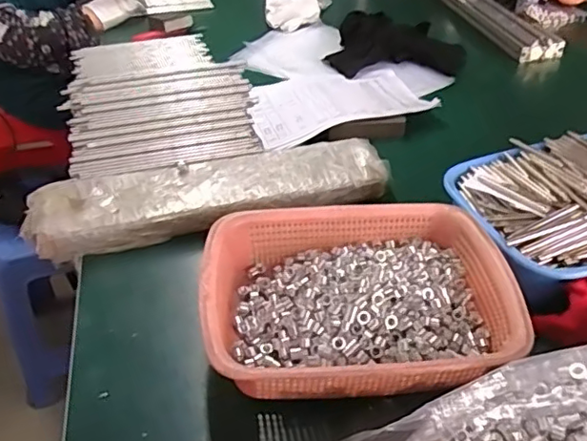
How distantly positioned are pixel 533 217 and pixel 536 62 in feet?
1.880

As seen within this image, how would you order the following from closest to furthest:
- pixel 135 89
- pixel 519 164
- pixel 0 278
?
pixel 519 164, pixel 135 89, pixel 0 278

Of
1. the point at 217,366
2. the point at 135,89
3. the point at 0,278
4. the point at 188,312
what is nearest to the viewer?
the point at 217,366

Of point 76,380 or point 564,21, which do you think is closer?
point 76,380

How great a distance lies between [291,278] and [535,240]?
0.255 meters

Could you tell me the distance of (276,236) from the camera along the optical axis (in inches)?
24.73

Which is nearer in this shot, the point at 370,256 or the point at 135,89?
the point at 370,256

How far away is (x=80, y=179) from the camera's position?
70.6 centimetres

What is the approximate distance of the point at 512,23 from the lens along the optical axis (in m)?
1.113

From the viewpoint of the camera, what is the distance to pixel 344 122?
0.843 metres

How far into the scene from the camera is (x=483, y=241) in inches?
23.42

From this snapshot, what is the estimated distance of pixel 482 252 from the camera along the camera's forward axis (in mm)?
590

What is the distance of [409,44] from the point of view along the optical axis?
105.8 centimetres

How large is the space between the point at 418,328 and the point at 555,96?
93.3 centimetres

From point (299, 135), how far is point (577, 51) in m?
0.754

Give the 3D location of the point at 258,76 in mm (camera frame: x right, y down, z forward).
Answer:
(-61, -252, 1000)

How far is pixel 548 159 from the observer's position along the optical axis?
68.1cm

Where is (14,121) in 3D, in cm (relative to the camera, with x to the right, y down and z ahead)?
(-64.7, -22.9, 132.4)

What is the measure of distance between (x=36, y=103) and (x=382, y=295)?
107.2 cm

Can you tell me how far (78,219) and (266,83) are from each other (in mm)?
464

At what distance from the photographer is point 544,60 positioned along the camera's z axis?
106.6 cm

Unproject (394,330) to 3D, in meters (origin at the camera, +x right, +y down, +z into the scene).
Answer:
(0.095, 0.104, 0.538)
